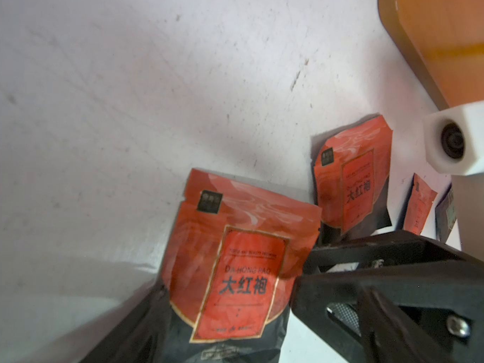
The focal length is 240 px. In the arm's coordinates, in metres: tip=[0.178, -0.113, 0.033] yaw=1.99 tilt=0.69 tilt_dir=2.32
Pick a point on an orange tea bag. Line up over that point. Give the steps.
Orange tea bag: pixel (238, 269)
Spot straight below the gripper: (238, 273)
Offset right in the picture ≈ 0.000 m
Offset up in the picture ≈ 0.002 m
Picture right, in the arm's axes = (cos(yaw), sin(yaw)) = (cos(1.99), sin(1.99)) = (-0.407, 0.913)
Picture up, in the arm's axes = (-sin(yaw), cos(yaw)) = (-0.913, -0.407)
Move = offset right * picture right + offset up * picture up = 0.000 * (-0.407, 0.913) + 0.002 * (-0.913, -0.407) = (-0.002, -0.001) m
Goal = tip + move = (0.178, -0.113) + (-0.002, -0.001) = (0.176, -0.114) m
Length of the move = sqrt((-0.002)^2 + (-0.001)^2) = 0.002 m
Lined up already (within 0.02 m)? 0.002 < 0.02, so yes
